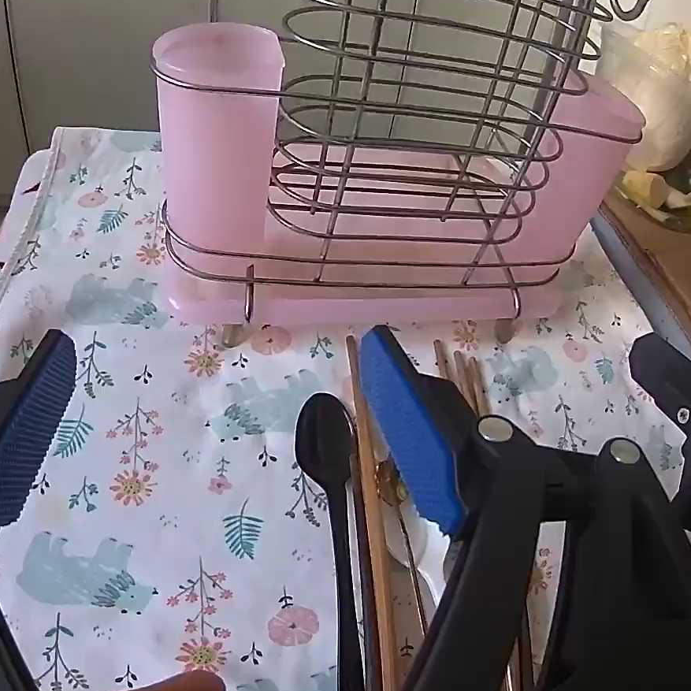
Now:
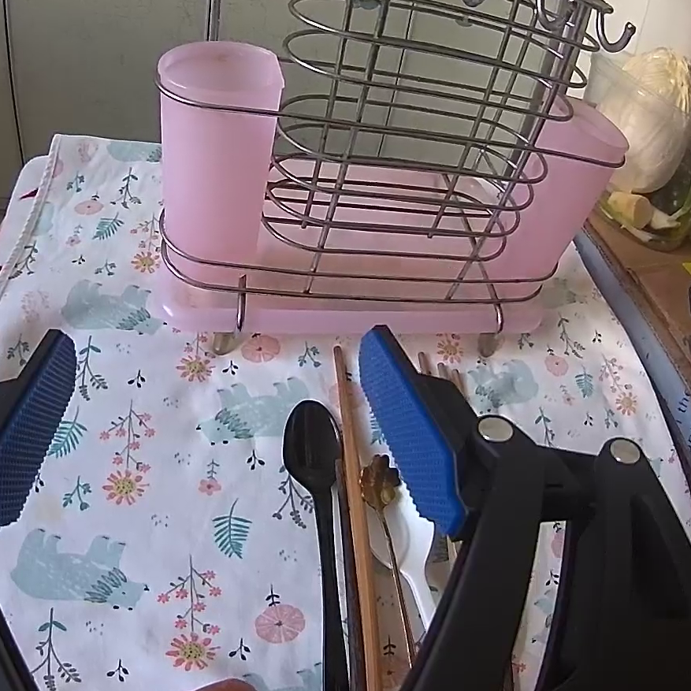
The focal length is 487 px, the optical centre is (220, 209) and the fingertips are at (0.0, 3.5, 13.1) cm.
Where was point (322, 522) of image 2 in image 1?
[336, 520]
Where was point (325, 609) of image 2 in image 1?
[340, 610]
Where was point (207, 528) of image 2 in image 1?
[217, 528]
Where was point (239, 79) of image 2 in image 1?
[238, 61]
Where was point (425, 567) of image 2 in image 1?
[443, 566]
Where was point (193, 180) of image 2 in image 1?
[195, 166]
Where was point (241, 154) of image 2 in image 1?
[243, 138]
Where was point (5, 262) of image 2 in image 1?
[8, 258]
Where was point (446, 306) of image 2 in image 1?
[462, 291]
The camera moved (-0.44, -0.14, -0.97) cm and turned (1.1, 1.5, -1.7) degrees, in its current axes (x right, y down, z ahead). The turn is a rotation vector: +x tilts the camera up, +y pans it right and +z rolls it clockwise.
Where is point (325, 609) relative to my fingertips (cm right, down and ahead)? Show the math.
Match in image 1: (340, 610)
Lens distortion: too large to triangulate
Depth: about 16.5 cm
Right of the camera: about 4.9 cm
Down from the camera: about 18.5 cm
Offset = (right, down, depth) - fingertips = (4.9, 18.5, 16.5) - (0.0, 3.5, 13.1) = (4.9, 15.0, 3.4) cm
Between the fingers? no
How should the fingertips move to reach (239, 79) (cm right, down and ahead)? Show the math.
Match in image 1: (238, 61)
Lens distortion: too large to triangulate
Depth: about 21.5 cm
Right of the camera: about 0.9 cm
Down from the camera: about -5.9 cm
Offset = (right, down, depth) - fingertips = (0.9, -5.9, 21.5) - (0.0, 3.5, 13.1) = (0.9, -9.4, 8.4) cm
Between the fingers? no
